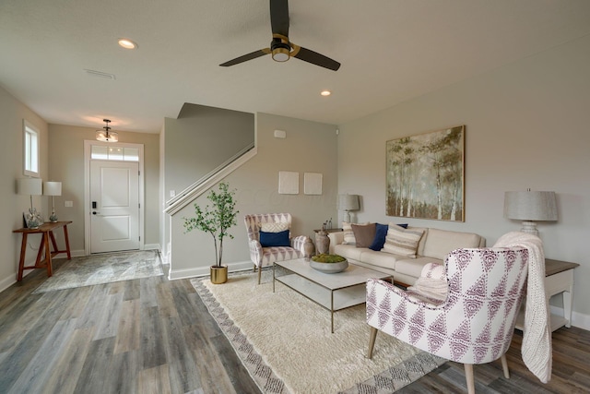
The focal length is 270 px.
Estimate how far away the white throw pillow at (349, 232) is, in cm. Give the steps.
Edge pixels: (348, 222), (349, 244)
Real size ≈ 34.9 cm
Apparent size = √((349 - 348)² + (244 - 222)²) = 22 px
Depth = focal length · real size / apparent size = 270 · 34.9 / 22 = 428.3 cm
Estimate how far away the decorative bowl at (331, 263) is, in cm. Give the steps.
Edge pixels: (309, 263), (348, 263)
Real size ≈ 40.0 cm
Apparent size = 348 - 309 = 39 px
Depth = focal length · real size / apparent size = 270 · 40.0 / 39 = 276.9 cm
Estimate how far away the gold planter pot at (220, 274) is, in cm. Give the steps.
Edge pixels: (218, 265), (218, 284)
Real size ≈ 25.6 cm
Apparent size = 284 - 265 = 19 px
Depth = focal length · real size / apparent size = 270 · 25.6 / 19 = 363.8 cm
